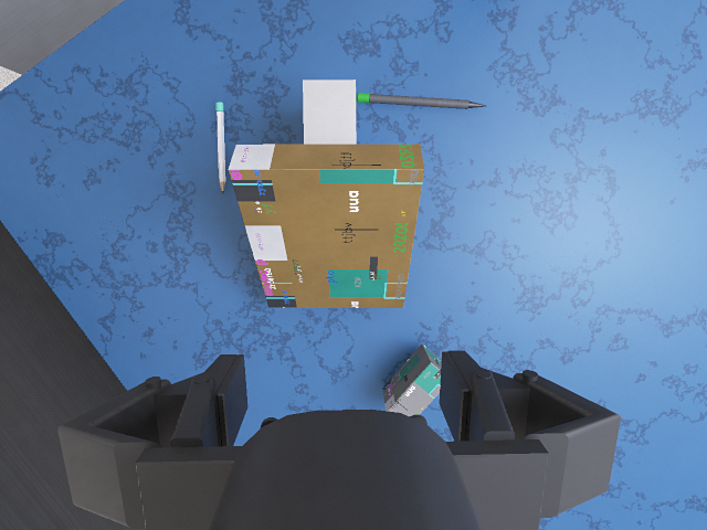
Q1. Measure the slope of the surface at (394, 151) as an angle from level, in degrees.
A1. ~48°

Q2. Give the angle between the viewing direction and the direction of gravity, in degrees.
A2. ~8°

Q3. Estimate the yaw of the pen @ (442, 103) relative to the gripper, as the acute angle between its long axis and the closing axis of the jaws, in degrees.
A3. ~4°

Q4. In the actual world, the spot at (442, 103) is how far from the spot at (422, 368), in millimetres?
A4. ~293 mm

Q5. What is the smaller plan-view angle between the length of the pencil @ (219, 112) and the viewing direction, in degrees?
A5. ~3°

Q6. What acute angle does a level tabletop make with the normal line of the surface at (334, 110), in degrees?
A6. ~90°

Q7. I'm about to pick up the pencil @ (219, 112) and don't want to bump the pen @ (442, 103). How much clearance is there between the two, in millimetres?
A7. ~151 mm

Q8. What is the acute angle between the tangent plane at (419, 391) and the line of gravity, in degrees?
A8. ~90°

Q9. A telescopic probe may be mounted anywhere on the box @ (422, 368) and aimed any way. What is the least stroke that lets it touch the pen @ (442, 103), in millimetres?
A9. ~276 mm

